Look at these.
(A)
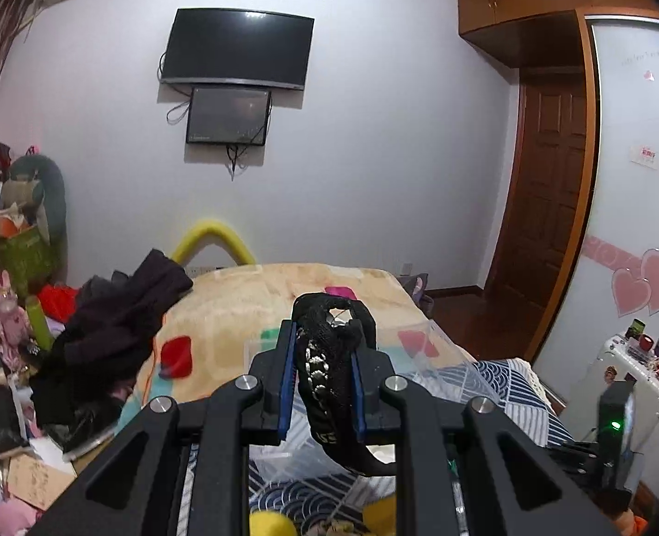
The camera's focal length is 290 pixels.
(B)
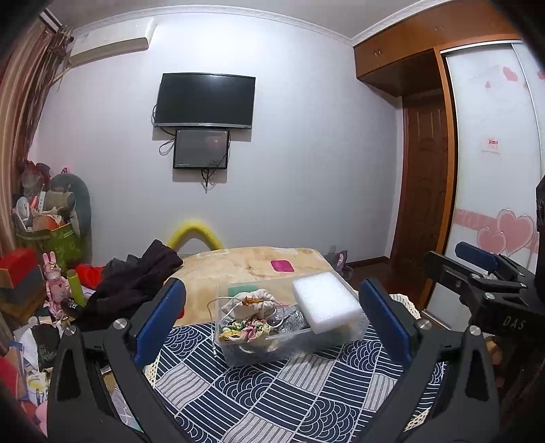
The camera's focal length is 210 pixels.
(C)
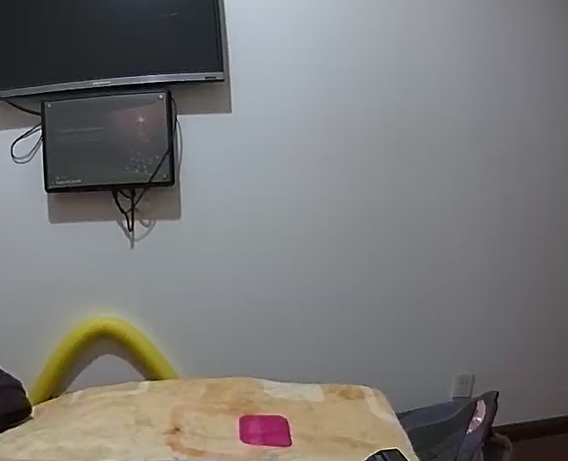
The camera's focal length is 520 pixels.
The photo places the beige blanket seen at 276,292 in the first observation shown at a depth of 723 mm.
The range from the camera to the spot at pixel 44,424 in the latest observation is 738 mm.
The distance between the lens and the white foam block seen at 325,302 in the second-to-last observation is 296 mm.
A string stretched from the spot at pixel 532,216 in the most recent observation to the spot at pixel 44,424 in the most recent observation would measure 1751 mm.
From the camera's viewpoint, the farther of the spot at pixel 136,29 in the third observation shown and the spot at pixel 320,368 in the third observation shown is the spot at pixel 320,368 in the third observation shown.
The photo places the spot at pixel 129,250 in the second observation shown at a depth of 1382 mm.
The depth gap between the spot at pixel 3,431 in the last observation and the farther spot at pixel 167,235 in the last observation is 843 mm.
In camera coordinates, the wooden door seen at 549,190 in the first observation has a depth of 1546 mm.
